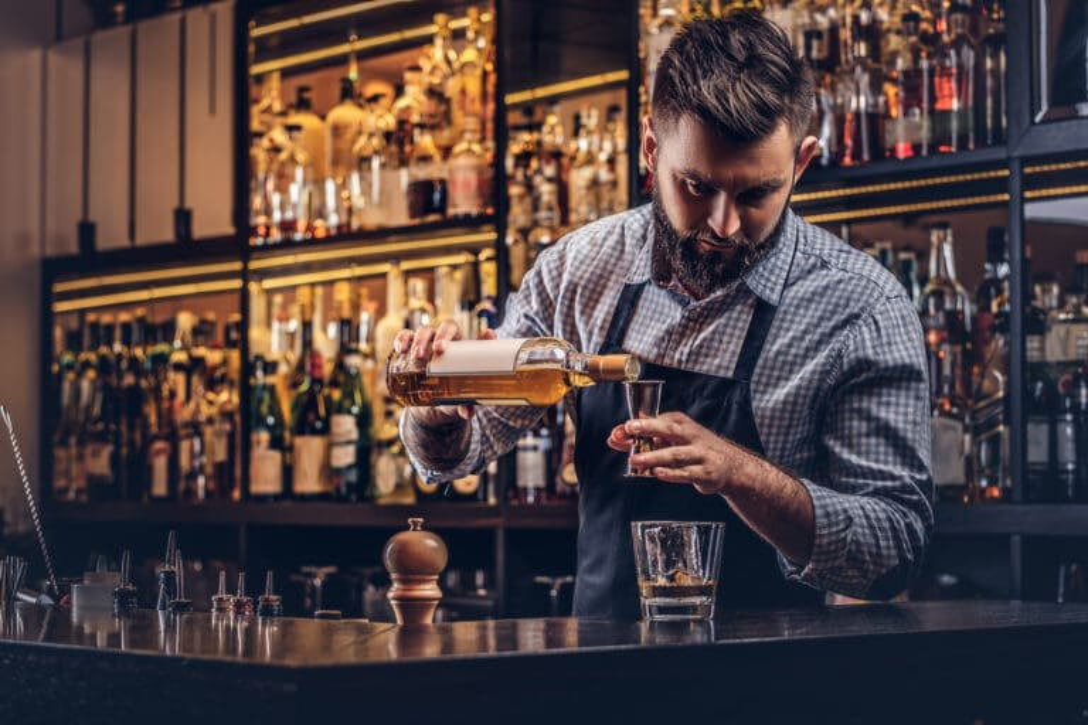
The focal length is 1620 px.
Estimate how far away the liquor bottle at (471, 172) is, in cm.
354.1
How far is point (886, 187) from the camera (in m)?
2.937
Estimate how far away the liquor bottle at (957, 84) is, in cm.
286.7
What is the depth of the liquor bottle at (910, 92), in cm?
292.0
